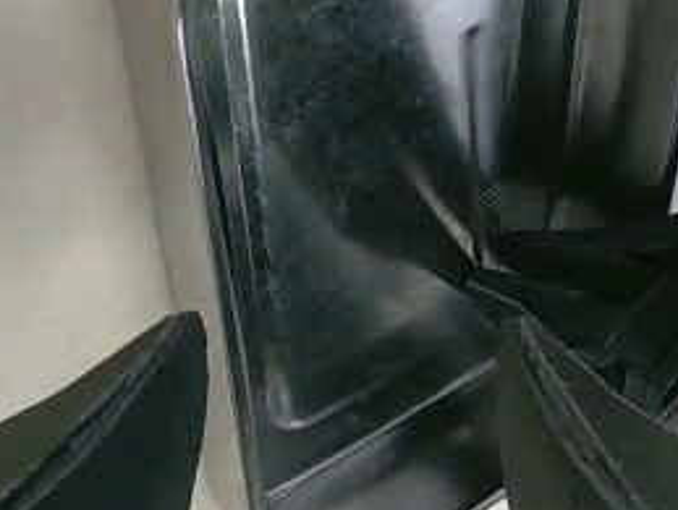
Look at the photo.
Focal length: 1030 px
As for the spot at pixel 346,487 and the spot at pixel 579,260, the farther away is the spot at pixel 346,487.
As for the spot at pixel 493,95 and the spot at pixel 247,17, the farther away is the spot at pixel 493,95.
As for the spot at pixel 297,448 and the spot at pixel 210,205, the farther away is the spot at pixel 297,448.
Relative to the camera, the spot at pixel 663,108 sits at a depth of 30.9 centimetres.
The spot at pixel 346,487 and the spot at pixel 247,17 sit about 17.5 centimetres from each other.
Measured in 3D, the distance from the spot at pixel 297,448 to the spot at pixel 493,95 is 13.0 centimetres.
